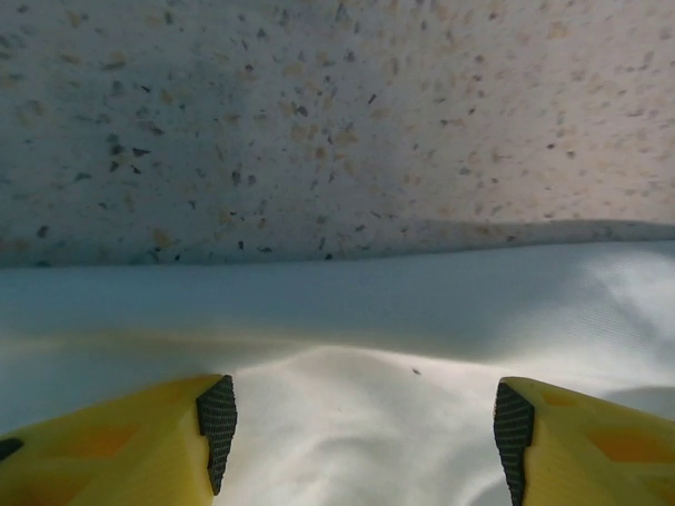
* **measured fingertip distance to the white cloth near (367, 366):** 1 cm
